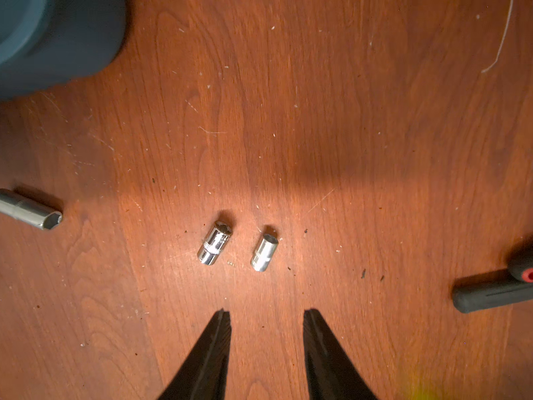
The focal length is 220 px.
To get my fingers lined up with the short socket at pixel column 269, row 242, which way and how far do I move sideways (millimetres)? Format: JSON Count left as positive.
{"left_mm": 3}
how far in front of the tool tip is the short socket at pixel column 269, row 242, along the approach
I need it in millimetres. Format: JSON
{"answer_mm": 72}
